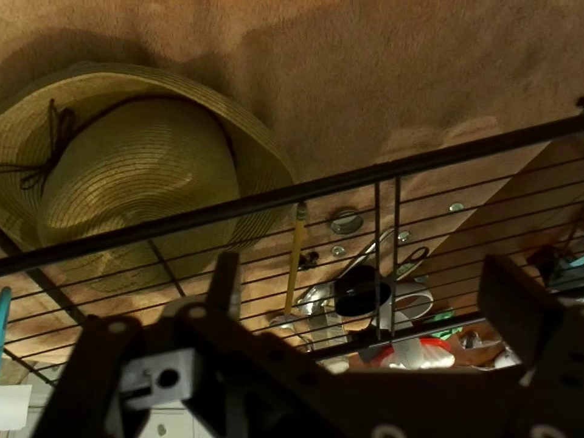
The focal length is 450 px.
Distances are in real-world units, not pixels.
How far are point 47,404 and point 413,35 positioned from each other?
0.422 metres

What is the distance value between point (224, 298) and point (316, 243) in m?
0.494

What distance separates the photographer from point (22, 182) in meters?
0.426

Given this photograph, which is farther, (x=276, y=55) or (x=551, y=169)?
(x=551, y=169)

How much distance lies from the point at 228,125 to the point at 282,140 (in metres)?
0.063

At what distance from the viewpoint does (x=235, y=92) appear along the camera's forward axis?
16.71 inches

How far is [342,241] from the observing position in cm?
62.1

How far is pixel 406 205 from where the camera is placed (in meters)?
0.588

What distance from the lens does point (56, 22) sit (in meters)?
0.355

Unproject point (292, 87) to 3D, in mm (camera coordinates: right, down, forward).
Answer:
(0, -127, 431)

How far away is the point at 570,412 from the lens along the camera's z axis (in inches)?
2.98

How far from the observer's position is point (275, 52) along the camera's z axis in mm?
403

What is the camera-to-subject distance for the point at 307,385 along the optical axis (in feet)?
0.273

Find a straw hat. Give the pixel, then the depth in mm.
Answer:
[143,170], 343 mm

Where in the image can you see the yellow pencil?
[295,258]

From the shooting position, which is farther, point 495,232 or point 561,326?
point 495,232

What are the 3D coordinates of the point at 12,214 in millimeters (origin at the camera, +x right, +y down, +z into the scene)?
(-300, -5, 466)

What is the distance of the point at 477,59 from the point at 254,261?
1.173 ft

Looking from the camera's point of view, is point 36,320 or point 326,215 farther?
point 36,320
